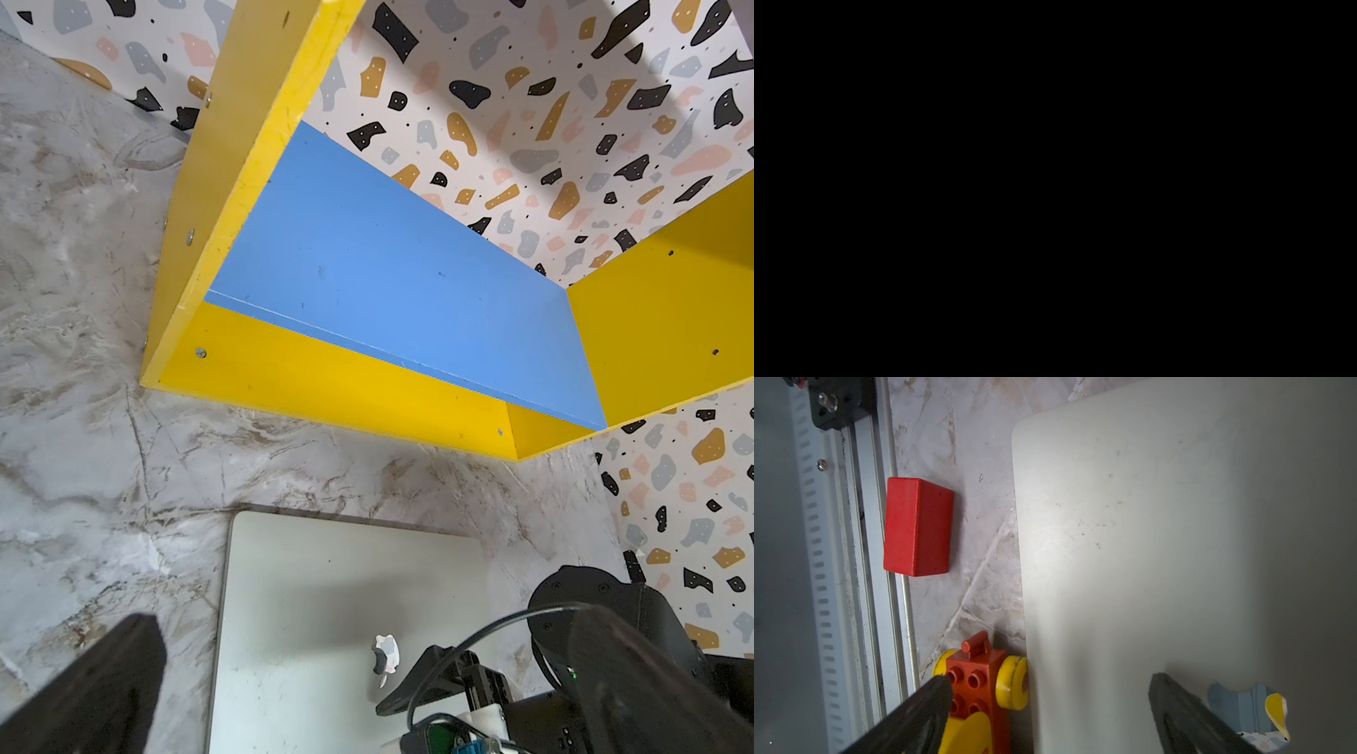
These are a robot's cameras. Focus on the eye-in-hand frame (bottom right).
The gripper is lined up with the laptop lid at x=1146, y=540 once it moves 4.8 centimetres right and 4.9 centimetres up.
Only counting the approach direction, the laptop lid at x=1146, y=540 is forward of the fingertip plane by 4.2 centimetres.
